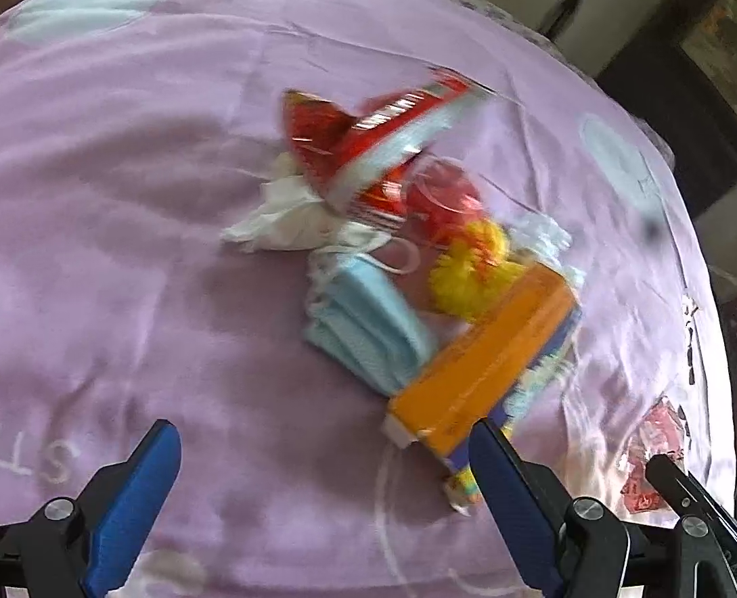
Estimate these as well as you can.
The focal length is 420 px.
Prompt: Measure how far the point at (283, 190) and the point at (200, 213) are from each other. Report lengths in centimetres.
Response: 4.5 centimeters

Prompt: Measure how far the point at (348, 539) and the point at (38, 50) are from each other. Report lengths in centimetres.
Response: 39.1 centimeters

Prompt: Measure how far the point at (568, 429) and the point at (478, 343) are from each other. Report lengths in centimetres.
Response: 10.6 centimeters

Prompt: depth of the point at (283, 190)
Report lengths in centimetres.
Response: 19.9 centimeters

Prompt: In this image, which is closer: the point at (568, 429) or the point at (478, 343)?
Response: The point at (478, 343)

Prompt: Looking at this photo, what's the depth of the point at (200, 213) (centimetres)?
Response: 19.7 centimeters

